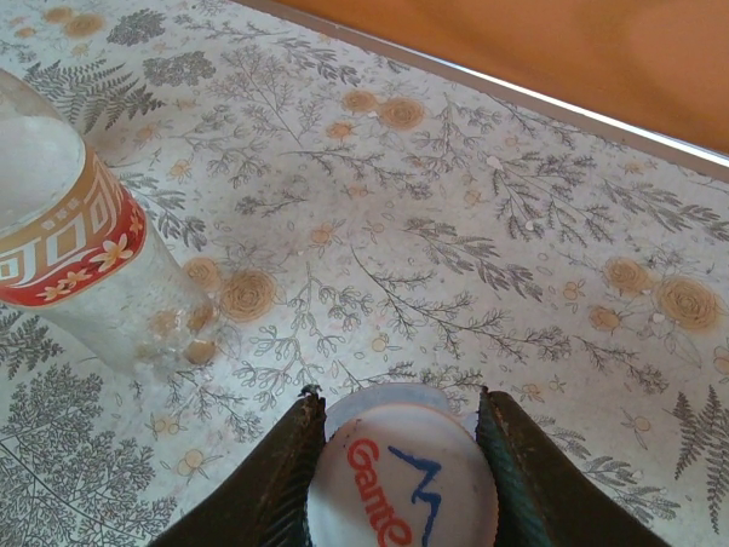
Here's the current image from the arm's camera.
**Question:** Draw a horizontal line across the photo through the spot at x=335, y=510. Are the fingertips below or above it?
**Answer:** In the photo, the fingertips are above the spot at x=335, y=510.

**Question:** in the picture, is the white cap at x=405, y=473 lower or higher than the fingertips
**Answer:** The white cap at x=405, y=473 is lower in the picture.

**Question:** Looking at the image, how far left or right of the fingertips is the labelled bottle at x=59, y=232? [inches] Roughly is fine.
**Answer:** Just about 5 inches to the left.

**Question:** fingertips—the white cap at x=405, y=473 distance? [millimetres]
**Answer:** The gap is 14 millimetres.

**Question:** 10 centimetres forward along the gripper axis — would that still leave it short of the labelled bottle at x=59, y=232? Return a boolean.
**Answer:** False

